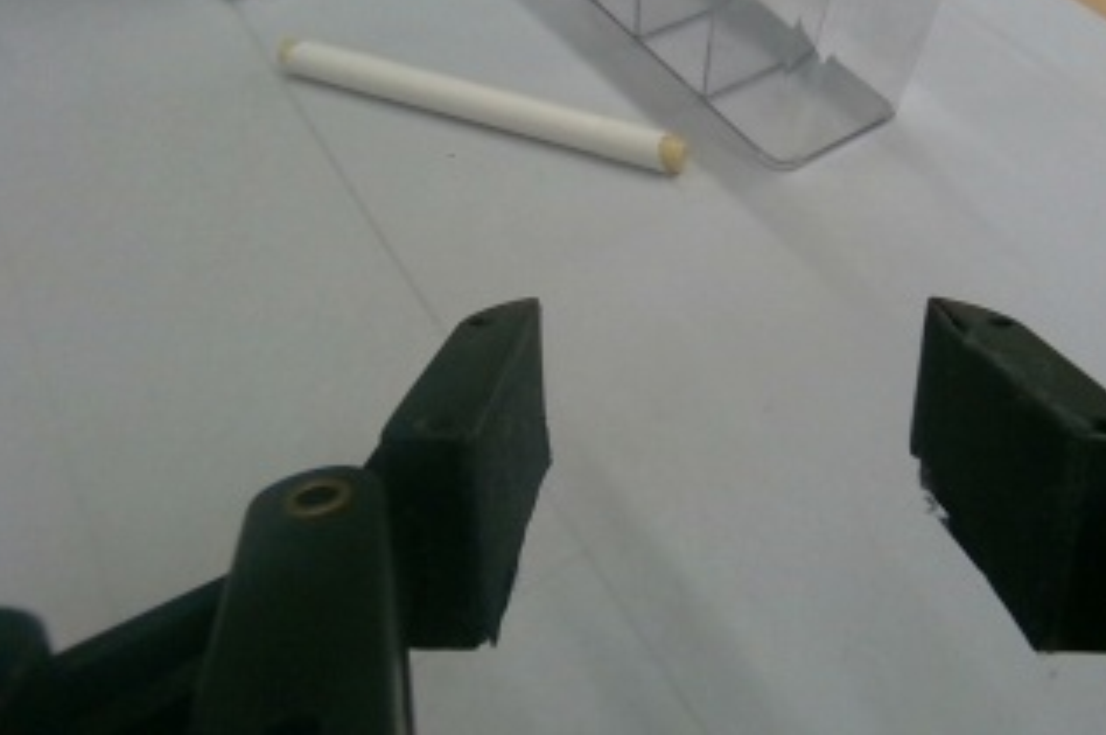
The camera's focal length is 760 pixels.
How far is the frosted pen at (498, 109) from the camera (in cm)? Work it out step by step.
Actual span ≈ 14.5 cm
Edges: (280, 52), (683, 157)
Apparent span = √((683 - 280)² + (157 - 52)²) = 416 px
Depth = focal length × actual span / apparent span = 760 × 14.5 / 416 = 26.5 cm
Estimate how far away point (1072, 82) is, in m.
0.293
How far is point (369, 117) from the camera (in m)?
0.258
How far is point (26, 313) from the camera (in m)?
0.207
